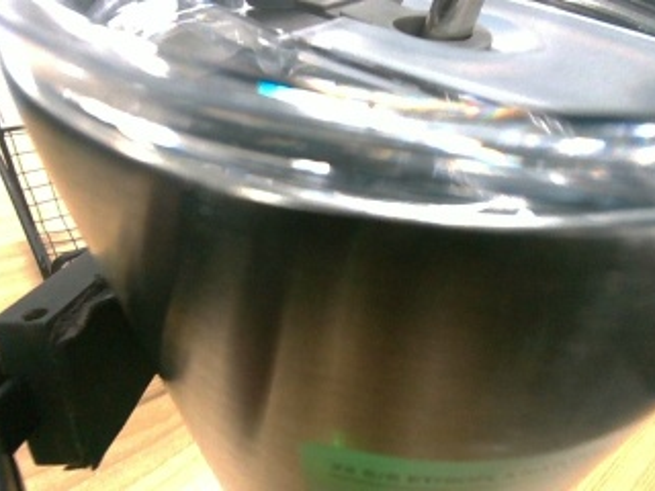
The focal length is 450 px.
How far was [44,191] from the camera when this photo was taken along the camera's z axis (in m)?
0.36

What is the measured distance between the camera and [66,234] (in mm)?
327

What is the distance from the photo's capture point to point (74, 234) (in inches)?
12.90

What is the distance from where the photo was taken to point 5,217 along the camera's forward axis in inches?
13.23

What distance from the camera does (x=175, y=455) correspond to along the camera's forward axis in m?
0.21

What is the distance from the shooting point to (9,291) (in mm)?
282

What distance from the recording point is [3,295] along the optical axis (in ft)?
0.92

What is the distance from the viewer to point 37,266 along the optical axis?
11.85 inches
